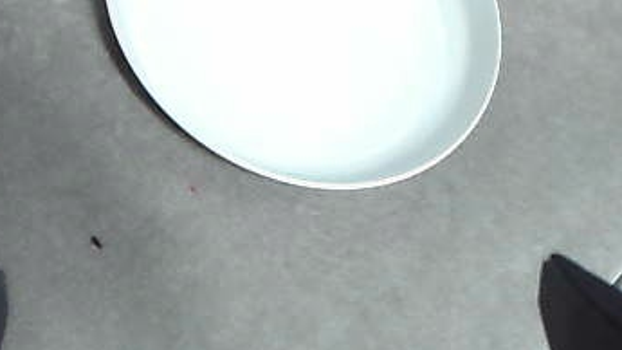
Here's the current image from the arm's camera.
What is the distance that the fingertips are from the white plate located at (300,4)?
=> The gap is 26 cm.
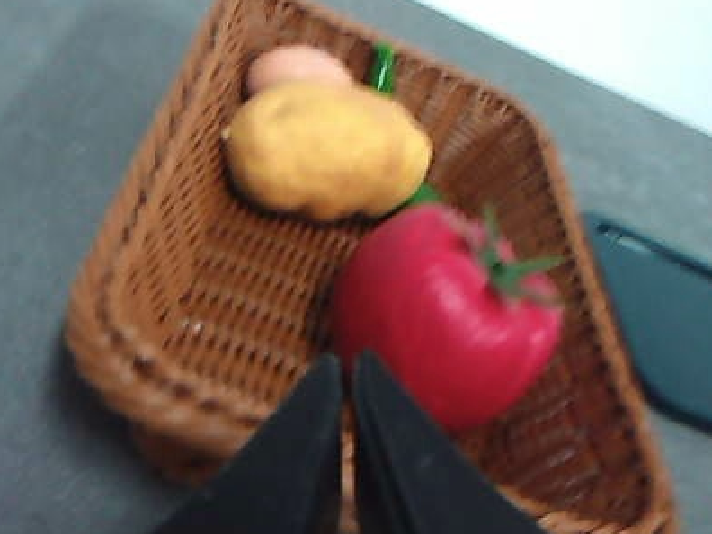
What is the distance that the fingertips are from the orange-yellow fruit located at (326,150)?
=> The gap is 22 cm.
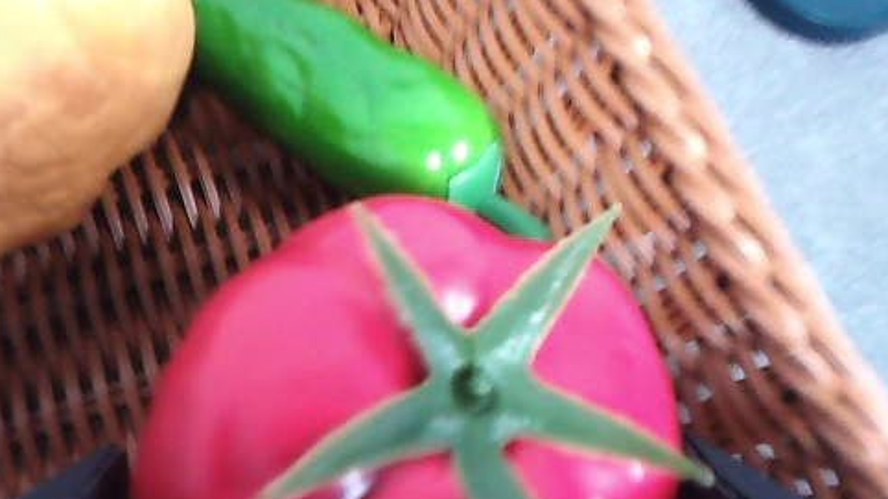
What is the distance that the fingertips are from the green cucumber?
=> The gap is 9 cm.
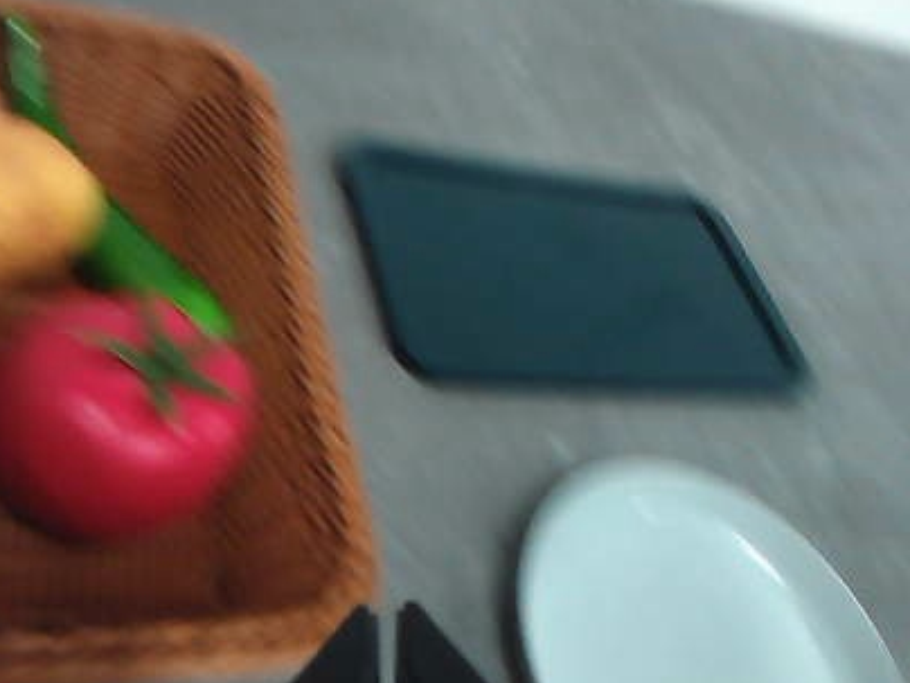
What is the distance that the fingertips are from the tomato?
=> The gap is 19 cm.
